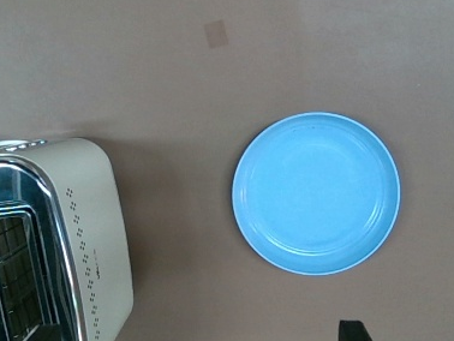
Which half of a mirrored copy of this photo contains the blue plate at (316, 186), right or left?
left
The blue plate at (316, 186) would vanish from the frame earliest under a pan in which direction, right or left?
left
After spinning the image a half circle, would the toaster lie left or right of centre?
right
